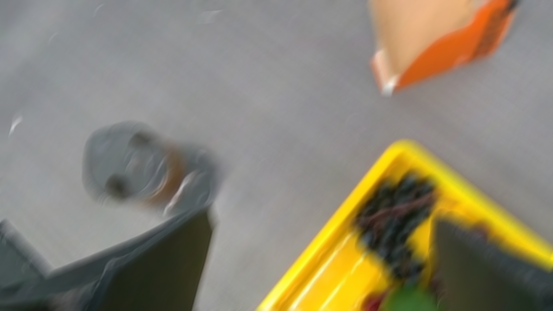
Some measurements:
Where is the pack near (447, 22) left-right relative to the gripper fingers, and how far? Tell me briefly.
Maybe 13.3 centimeters to the right.
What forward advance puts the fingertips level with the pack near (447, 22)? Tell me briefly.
32.2 centimeters from the fingertips.
